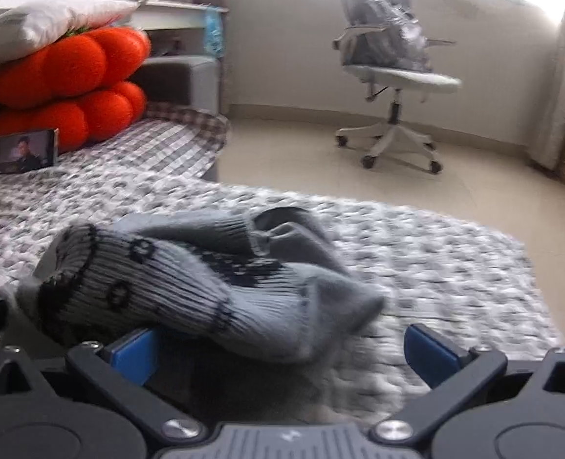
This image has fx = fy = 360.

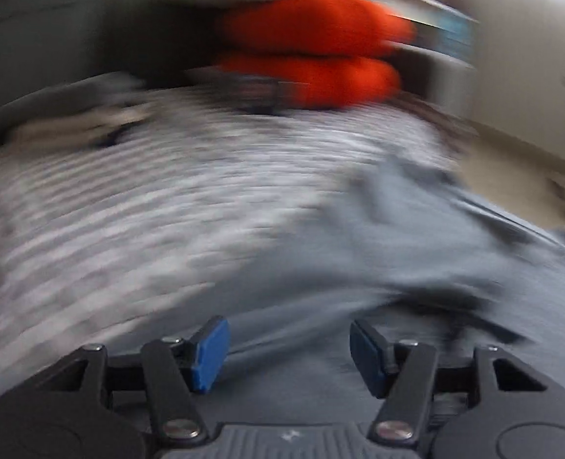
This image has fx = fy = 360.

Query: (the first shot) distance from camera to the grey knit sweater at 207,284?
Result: approximately 15.2 centimeters
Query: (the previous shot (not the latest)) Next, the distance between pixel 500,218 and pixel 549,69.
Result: approximately 137.3 centimeters
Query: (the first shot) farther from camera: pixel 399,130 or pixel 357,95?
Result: pixel 357,95
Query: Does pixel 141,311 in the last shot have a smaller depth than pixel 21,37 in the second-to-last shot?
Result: yes
